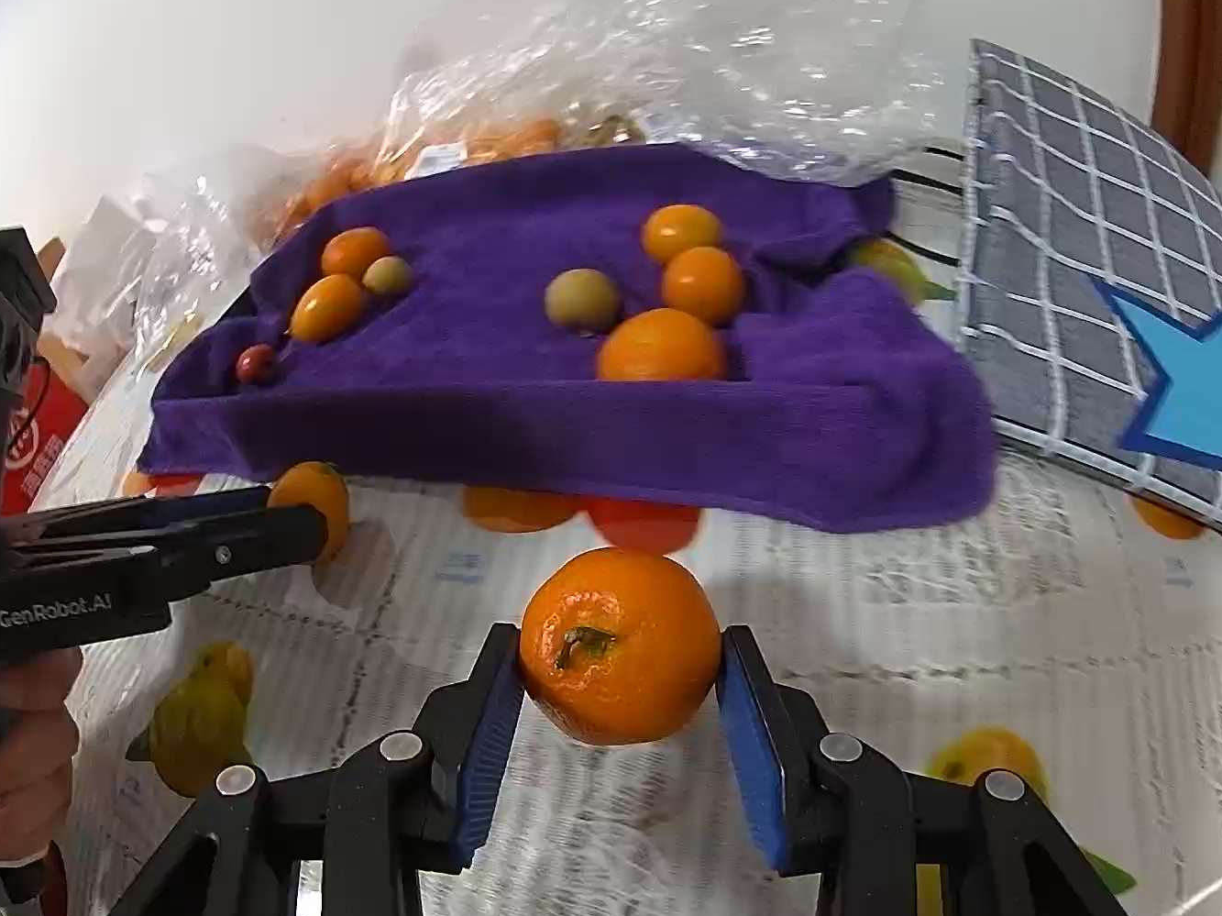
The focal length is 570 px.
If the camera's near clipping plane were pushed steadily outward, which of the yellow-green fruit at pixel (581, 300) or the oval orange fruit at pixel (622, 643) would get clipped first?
The oval orange fruit.
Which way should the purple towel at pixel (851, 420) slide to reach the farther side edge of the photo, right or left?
Left.
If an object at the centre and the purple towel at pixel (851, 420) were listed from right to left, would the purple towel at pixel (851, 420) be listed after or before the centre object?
Before.
